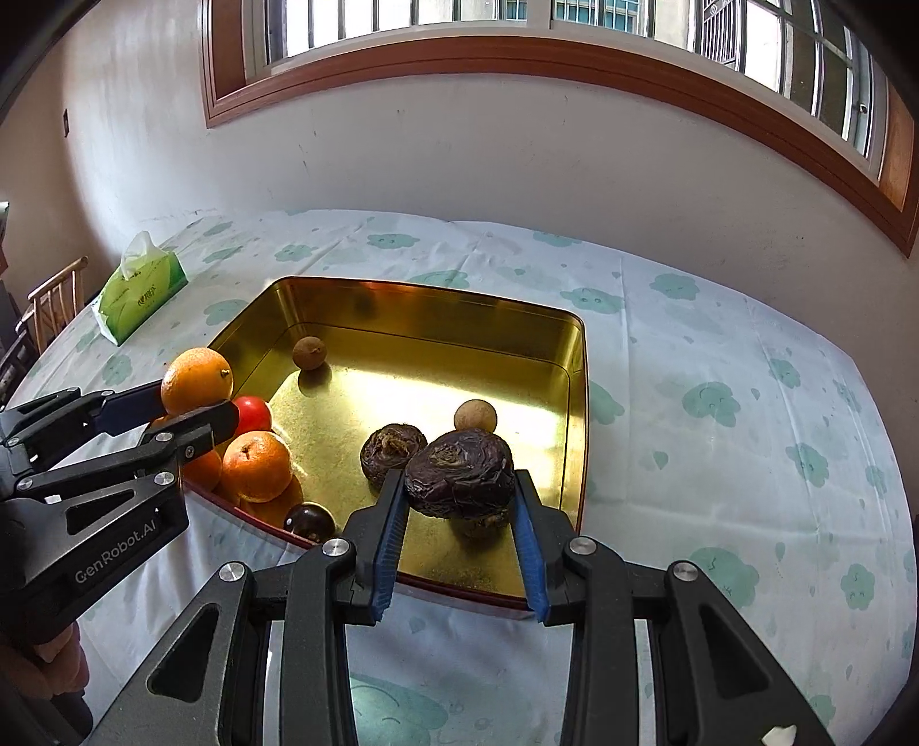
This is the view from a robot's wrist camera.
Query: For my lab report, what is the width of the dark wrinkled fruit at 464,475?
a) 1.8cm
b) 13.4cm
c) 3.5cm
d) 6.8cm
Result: c
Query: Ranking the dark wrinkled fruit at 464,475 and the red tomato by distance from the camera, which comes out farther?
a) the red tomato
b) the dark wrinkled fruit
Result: a
